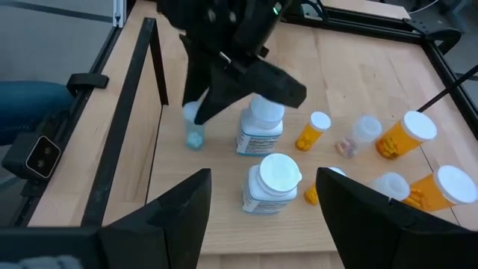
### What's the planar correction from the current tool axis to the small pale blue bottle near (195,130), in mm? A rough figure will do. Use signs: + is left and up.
65, -39

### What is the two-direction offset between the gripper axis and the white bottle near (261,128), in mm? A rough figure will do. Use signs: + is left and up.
-13, -30

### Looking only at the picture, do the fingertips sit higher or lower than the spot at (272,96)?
Lower

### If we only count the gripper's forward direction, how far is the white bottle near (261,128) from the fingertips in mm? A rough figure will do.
159

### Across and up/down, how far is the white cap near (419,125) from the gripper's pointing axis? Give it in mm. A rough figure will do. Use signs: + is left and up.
-222, -41

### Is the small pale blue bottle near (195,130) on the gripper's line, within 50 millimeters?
No

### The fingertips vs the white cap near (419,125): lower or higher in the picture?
Lower

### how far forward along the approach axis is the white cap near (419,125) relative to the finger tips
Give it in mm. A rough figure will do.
202

